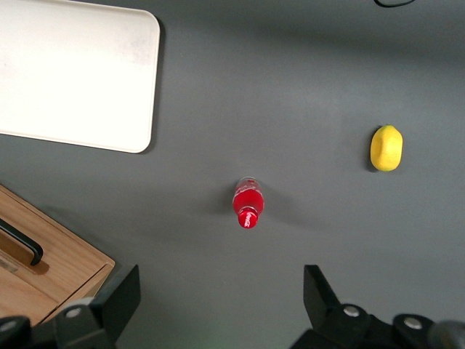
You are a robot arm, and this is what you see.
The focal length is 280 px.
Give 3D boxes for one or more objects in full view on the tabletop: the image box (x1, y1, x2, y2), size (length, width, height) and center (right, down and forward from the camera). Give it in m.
red bottle: [232, 177, 264, 228]; [0.048, 0.044, 0.189]; [0.028, 0.036, 0.480] m
yellow lemon: [371, 124, 403, 172]; [0.080, 0.043, 0.054]; [0.284, -0.050, 0.518] m

